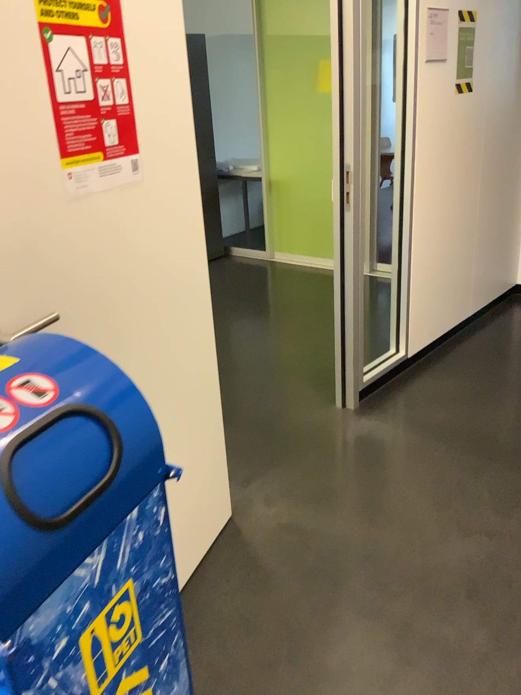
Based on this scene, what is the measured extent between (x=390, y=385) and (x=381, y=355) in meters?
0.17

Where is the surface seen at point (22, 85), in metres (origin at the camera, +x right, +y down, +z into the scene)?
(-0.44, -0.49, 1.16)

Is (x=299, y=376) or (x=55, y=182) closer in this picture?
(x=55, y=182)

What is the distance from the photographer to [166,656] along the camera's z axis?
1.13 meters

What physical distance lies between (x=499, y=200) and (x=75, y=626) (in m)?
3.60

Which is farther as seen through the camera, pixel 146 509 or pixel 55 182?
pixel 55 182

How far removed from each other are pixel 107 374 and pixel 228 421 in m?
1.98

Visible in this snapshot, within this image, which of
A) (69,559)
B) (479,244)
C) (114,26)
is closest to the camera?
(69,559)

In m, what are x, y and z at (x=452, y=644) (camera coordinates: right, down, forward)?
(0.52, 0.80, 1.72)

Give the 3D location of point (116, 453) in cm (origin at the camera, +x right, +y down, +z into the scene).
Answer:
(-21, 16, 92)

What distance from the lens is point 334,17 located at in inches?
93.4

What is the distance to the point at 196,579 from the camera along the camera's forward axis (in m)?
1.99

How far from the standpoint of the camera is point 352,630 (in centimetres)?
178

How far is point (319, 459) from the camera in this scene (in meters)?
2.61

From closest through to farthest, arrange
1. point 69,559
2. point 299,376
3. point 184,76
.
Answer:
point 69,559 < point 184,76 < point 299,376

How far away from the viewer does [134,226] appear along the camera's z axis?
1.55m

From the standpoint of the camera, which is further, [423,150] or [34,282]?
[423,150]

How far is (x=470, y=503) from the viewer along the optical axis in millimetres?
2283

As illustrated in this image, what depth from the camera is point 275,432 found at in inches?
111

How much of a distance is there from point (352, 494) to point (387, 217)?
1.41m

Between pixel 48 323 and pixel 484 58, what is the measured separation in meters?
3.05

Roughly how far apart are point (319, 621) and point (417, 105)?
2.24 metres

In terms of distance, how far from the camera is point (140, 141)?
1.54m
